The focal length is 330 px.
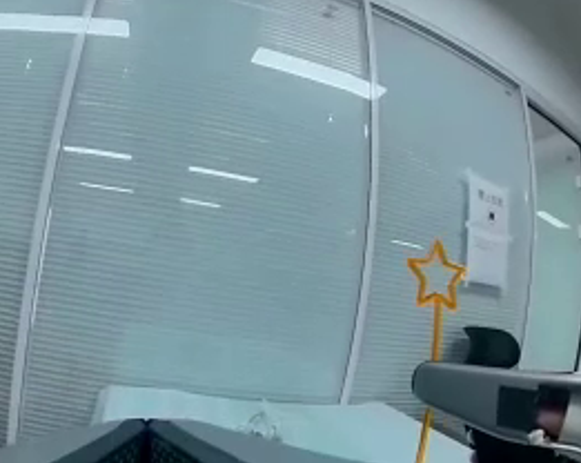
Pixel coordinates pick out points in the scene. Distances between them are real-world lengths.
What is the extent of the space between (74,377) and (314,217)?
948mm

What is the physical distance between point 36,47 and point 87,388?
117.4 centimetres

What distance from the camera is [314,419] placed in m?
0.98

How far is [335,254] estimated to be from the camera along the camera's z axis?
1.23m

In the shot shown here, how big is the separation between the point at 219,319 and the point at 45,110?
34.99 inches

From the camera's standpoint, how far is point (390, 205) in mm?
1365

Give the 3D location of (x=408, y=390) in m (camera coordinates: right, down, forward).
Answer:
(0.502, 0.615, 1.339)

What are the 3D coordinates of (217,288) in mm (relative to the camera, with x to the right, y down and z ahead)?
(-221, 177, 1028)

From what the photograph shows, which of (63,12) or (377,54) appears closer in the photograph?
(63,12)

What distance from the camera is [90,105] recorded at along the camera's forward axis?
0.91 metres

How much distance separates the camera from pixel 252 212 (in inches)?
43.59

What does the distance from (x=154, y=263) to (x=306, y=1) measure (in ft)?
4.07

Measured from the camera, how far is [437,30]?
164.2 cm

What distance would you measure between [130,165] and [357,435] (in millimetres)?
1056

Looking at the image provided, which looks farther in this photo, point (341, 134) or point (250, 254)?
point (341, 134)

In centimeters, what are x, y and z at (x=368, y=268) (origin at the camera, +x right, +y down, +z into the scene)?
(28.2, 12.9, 127.6)

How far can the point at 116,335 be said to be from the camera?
2.874ft

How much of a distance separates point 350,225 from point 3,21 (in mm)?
1469

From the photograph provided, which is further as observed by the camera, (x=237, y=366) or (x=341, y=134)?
(x=341, y=134)

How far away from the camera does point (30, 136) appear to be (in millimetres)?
819

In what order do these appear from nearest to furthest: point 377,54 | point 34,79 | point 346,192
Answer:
point 34,79
point 346,192
point 377,54

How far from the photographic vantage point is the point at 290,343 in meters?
1.12

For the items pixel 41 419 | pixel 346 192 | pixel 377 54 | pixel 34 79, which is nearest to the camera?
pixel 41 419
